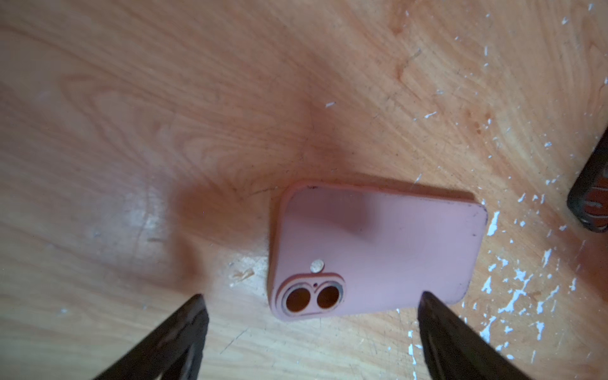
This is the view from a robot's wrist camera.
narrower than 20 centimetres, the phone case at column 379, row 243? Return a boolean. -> true
